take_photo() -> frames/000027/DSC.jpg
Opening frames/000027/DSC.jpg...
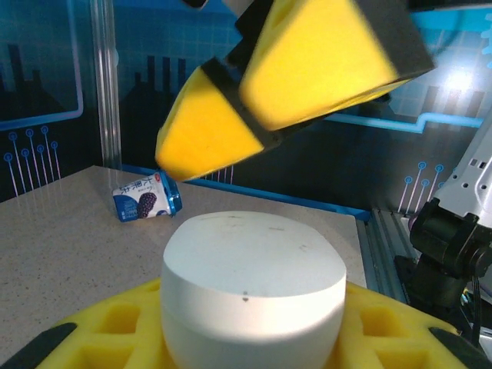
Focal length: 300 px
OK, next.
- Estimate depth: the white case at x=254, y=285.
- Approx. 5.0 cm
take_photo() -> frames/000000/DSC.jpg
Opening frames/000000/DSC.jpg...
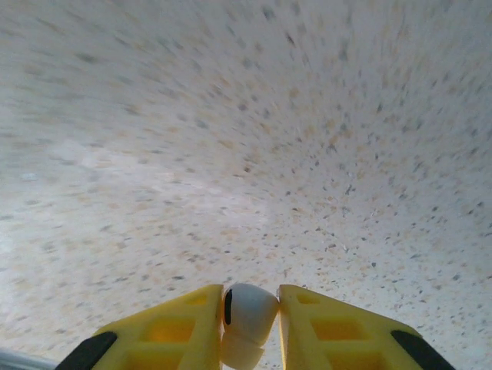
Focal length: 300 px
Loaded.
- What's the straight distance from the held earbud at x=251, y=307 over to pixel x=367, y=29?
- Approx. 10.4 cm
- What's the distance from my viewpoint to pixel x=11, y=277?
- Approx. 16.1 cm
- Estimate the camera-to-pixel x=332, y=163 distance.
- Approx. 13.2 cm
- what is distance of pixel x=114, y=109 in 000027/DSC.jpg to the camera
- Approx. 81.7 cm
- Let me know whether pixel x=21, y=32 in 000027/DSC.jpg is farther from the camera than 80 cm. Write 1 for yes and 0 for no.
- 0
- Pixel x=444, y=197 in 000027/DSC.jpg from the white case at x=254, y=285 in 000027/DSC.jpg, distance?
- Approx. 42.5 cm
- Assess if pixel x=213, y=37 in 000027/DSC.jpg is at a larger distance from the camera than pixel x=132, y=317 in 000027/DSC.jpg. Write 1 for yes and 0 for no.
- 1
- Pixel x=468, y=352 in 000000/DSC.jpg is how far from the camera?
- Approx. 18.3 cm
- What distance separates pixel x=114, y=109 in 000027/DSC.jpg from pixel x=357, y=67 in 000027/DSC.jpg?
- Approx. 85.3 cm
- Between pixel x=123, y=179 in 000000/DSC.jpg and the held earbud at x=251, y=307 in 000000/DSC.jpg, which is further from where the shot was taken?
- Pixel x=123, y=179 in 000000/DSC.jpg
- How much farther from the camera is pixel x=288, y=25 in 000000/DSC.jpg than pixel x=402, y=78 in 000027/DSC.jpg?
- 2.5 cm
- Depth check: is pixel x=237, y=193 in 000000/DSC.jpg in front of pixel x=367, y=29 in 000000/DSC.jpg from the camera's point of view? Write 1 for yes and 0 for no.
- 0
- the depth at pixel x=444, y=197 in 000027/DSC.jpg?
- Approx. 38.7 cm
